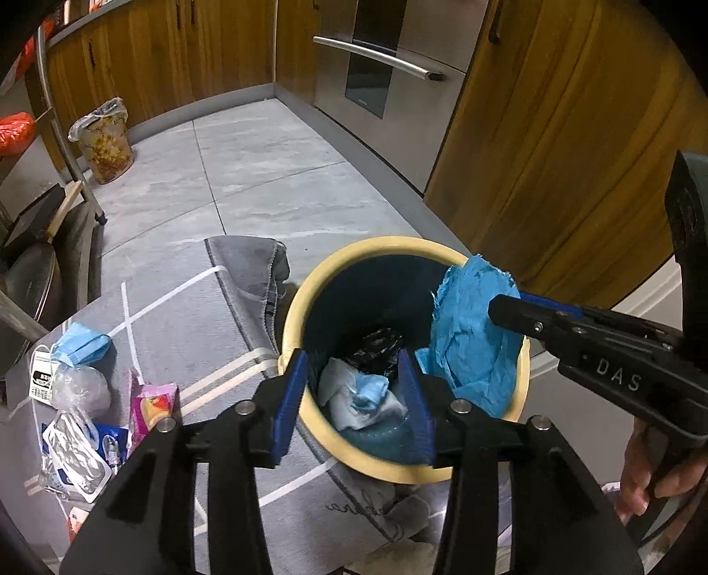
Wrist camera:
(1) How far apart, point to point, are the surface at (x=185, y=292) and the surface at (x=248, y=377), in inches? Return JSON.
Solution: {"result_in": 5.1}
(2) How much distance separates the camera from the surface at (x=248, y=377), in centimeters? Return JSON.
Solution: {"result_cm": 23.9}
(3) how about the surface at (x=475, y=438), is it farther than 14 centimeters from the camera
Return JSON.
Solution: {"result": false}
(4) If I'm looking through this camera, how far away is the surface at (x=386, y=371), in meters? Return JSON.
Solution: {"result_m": 0.408}
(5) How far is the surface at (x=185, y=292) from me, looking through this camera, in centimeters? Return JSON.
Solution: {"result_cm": 27.6}
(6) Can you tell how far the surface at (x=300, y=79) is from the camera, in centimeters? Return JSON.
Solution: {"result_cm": 83.2}
